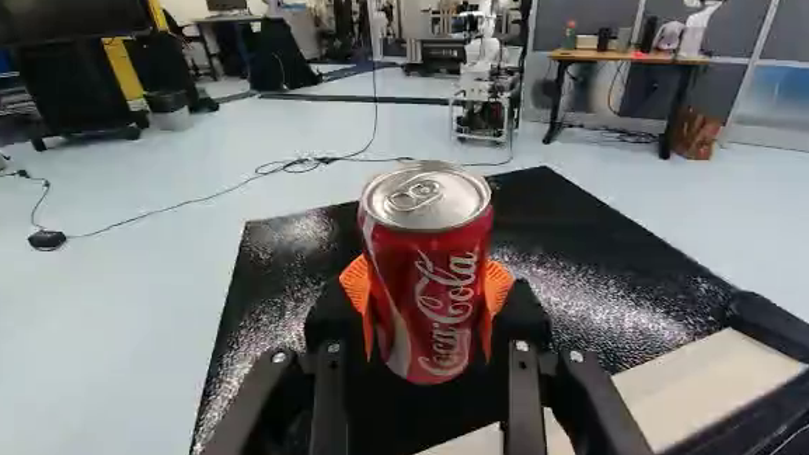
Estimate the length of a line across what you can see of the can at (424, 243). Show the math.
Real size ≈ 12.0 cm
Endpoints: (424, 162), (424, 384)
Size in the image = 384 − 162 = 222 px
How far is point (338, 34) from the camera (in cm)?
732.1
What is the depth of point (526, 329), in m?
0.135
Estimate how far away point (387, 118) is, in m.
3.656
